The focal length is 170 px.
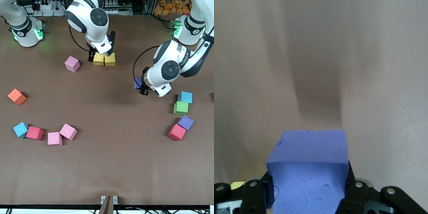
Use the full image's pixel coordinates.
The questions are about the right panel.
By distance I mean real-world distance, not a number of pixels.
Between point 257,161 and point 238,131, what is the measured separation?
65 mm

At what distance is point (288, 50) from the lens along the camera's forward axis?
0.771 feet

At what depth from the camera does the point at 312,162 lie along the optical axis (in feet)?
0.391

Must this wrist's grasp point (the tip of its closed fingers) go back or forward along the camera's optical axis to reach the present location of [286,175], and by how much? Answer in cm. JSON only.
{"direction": "back", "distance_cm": 4.0}

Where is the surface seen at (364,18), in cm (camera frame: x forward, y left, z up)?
(19.5, -5.0, 10.1)

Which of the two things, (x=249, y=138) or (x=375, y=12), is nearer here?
(x=375, y=12)

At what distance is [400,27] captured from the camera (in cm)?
18.7

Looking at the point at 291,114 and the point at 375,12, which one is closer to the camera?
the point at 375,12

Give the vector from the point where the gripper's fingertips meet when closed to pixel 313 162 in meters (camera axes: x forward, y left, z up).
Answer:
(-0.044, -0.003, 0.026)

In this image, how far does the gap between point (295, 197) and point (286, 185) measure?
12 mm

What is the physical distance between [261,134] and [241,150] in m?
0.065

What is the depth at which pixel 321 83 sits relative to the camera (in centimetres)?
23.5

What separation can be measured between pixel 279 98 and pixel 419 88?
0.188 m

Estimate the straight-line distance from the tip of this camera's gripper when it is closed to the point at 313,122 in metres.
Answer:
0.103

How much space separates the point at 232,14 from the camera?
9.63 inches

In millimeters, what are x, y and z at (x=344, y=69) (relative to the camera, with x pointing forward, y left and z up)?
(220, -29, 47)

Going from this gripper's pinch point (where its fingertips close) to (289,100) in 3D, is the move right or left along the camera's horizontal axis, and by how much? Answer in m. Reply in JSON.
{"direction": "left", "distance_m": 0.038}

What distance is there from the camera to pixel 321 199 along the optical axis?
0.125 meters

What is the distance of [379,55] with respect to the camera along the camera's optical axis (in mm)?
202

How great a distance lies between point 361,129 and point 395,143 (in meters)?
0.048

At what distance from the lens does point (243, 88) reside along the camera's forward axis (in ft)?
0.913

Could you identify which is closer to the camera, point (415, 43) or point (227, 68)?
point (415, 43)

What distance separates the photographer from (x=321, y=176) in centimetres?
12.1

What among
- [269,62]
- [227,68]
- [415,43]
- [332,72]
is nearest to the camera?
[415,43]

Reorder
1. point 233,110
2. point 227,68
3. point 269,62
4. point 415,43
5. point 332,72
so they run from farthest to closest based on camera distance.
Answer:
1. point 233,110
2. point 227,68
3. point 269,62
4. point 332,72
5. point 415,43

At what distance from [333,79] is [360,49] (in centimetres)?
4.9

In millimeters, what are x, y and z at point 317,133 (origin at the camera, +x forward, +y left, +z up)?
(153, 3, -24)
